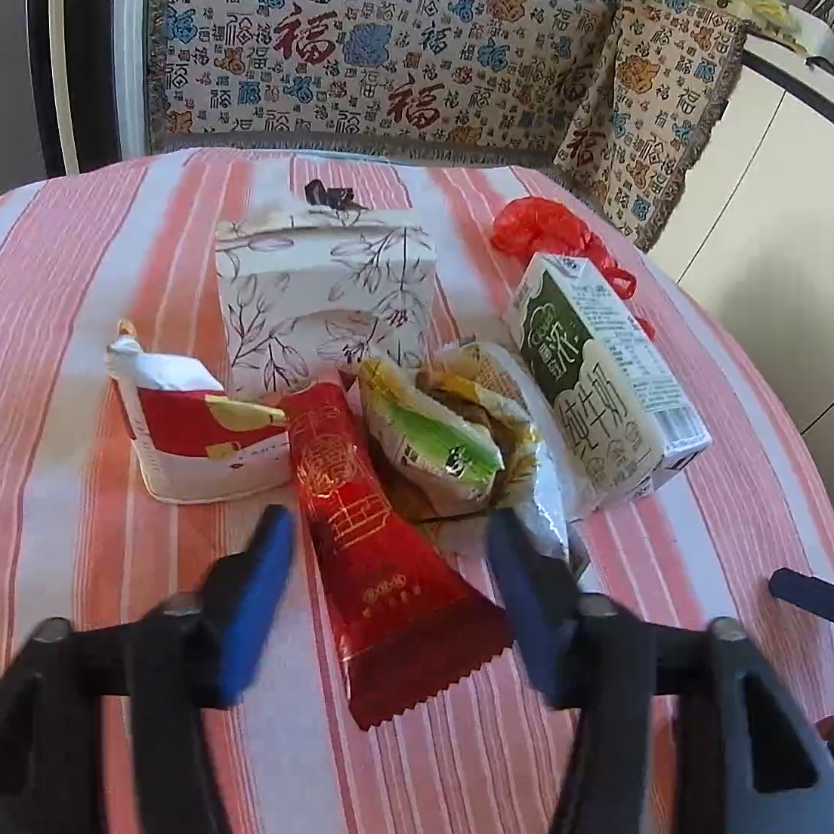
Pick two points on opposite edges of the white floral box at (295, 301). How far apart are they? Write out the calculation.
True size ≈ 8.0 cm
Edge pixels: (220, 309), (435, 288)
Apparent size = √((435 - 220)² + (309 - 288)²) = 216 px
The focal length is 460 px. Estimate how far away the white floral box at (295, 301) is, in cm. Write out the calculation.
Depth = focal length · true size / apparent size = 460 · 8.0 / 216 = 17.0 cm
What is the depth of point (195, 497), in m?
0.15
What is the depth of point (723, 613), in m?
0.16
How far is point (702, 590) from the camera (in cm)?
17.0
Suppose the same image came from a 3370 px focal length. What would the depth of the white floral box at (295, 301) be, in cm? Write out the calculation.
Depth = focal length · true size / apparent size = 3370 · 8.0 / 216 = 124.8 cm
